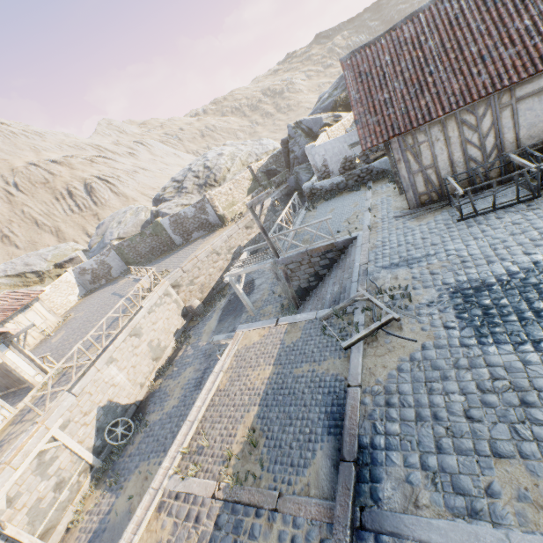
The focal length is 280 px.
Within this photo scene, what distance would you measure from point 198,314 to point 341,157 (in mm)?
14178

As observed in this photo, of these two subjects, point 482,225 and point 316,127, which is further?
point 316,127

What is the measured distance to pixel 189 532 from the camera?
5.11m

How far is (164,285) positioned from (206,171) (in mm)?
19643

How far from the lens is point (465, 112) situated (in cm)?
874

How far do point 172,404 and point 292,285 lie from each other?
8.21 metres

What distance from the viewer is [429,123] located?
9.14 m

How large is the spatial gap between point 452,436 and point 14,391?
2126 cm

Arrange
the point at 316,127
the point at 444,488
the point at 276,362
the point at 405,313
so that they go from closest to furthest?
the point at 444,488
the point at 405,313
the point at 276,362
the point at 316,127

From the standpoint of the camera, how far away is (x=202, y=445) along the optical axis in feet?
21.6

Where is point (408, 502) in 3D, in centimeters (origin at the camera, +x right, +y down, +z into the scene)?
(194, 325, 400)

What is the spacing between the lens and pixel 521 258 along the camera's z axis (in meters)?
6.55

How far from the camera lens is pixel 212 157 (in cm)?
3573

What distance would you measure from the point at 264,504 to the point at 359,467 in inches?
69.4

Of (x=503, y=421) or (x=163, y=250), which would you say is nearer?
(x=503, y=421)

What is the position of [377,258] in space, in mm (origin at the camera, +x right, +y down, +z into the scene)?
(3547, -454, 9449)

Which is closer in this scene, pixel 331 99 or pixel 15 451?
pixel 15 451

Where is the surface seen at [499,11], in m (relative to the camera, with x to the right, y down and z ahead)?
(6.90, -7.87, 8.41)

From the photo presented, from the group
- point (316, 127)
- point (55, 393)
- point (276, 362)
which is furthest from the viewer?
point (316, 127)

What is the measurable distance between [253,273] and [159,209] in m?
15.1

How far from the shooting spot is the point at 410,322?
6.57 metres

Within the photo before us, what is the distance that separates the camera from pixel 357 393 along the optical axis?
5.67 meters

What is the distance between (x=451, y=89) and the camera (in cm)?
879
